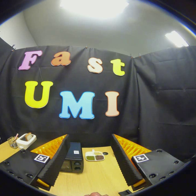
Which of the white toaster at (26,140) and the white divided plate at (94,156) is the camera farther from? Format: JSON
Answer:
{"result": "white divided plate"}
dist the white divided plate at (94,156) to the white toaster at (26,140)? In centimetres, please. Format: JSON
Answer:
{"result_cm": 56.7}
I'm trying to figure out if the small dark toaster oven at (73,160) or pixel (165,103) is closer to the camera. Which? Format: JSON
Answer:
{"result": "small dark toaster oven at (73,160)"}
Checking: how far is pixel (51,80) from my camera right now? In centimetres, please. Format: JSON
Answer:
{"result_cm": 82.3}
